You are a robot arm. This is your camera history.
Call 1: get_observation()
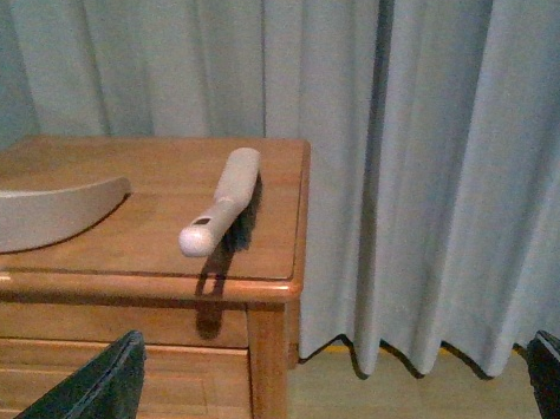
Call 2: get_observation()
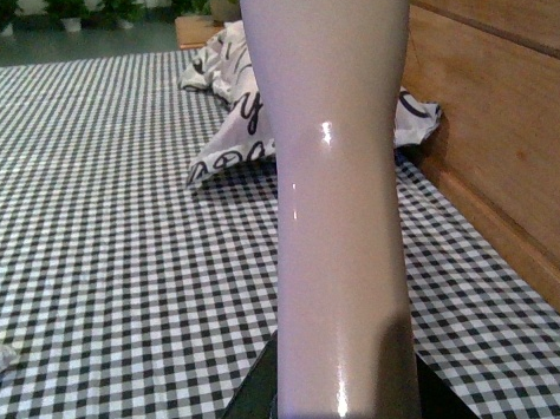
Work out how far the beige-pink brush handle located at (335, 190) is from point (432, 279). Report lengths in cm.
52.3 centimetres
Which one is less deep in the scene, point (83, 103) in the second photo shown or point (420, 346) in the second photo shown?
point (420, 346) in the second photo shown
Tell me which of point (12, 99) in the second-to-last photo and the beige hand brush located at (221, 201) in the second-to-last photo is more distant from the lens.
point (12, 99) in the second-to-last photo
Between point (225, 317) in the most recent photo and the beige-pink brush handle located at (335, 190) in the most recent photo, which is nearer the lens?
the beige-pink brush handle located at (335, 190) in the most recent photo
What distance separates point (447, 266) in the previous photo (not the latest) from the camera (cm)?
86.0 centimetres
